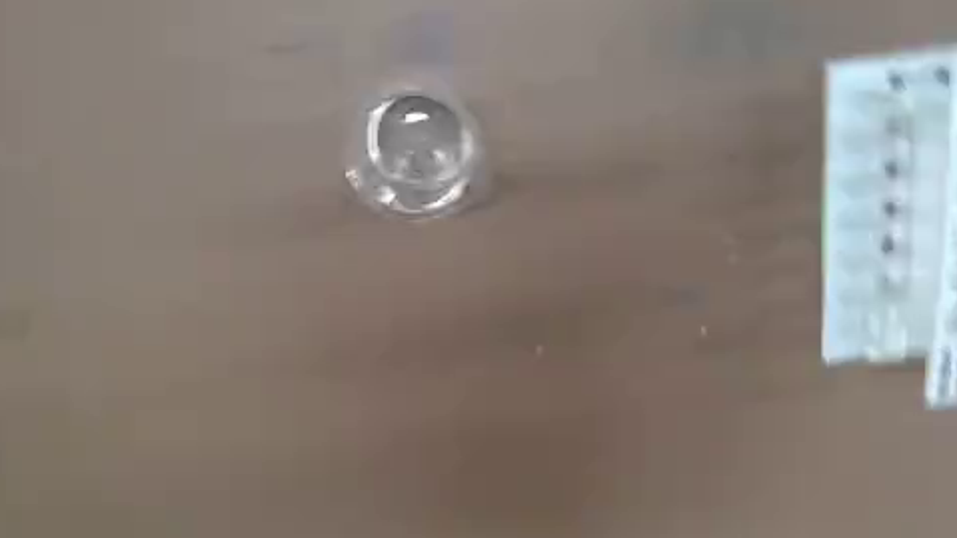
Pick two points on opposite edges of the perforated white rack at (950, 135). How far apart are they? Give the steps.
Real size: about 24.8 cm
Edge pixels: (942, 407), (950, 47)
Apparent size = sqrt((950 - 942)^2 + (407 - 47)^2) = 360 px
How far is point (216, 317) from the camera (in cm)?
57.0
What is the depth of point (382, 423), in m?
0.607
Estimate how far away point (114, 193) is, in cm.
53.6
